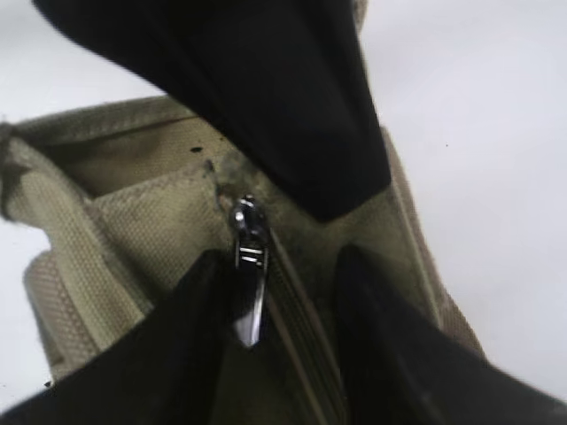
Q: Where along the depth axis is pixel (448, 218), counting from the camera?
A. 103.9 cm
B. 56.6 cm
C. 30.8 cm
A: C. 30.8 cm
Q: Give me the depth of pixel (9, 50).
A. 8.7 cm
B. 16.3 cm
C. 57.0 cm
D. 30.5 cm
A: D. 30.5 cm
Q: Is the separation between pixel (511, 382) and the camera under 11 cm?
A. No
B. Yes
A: B. Yes
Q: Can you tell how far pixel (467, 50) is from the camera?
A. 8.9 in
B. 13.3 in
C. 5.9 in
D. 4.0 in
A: B. 13.3 in
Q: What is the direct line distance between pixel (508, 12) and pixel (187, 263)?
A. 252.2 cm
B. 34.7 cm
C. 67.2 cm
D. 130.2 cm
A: B. 34.7 cm
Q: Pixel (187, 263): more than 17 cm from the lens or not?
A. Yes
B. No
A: B. No
